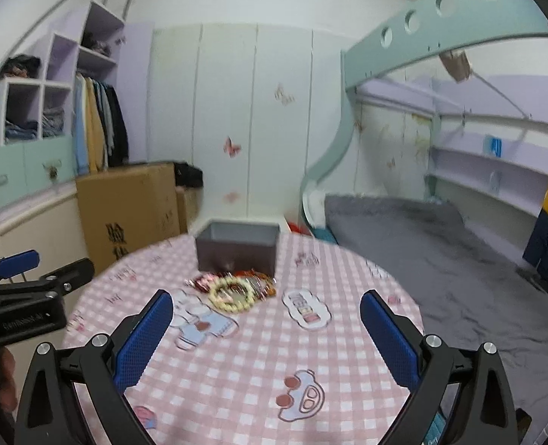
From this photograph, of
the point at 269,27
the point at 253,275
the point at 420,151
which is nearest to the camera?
the point at 253,275

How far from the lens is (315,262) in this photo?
458 mm

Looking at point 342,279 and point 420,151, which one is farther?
point 420,151

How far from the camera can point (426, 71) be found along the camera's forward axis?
4.553 feet

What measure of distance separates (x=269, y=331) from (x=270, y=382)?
8.0 cm

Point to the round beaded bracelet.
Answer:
(233, 294)

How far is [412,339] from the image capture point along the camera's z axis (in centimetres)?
6.3

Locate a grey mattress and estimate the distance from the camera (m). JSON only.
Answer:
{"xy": [417, 238], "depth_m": 1.059}

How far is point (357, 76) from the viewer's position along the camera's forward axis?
3.908 feet

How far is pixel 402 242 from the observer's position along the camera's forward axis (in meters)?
1.02

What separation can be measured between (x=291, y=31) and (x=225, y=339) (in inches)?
72.04

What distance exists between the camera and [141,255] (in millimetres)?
442

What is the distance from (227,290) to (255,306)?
5.2cm

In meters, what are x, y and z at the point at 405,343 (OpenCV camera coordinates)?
(0.046, 0.041, 0.063)

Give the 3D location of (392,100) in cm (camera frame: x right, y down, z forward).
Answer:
(91.2, -93.3, 145.1)

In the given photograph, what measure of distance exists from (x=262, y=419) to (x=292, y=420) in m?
0.03

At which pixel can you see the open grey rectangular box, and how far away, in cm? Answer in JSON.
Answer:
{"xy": [237, 250], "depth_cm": 38.4}

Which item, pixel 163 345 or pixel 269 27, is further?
pixel 269 27

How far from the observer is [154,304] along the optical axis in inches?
3.47

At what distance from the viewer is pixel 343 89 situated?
55.70 inches
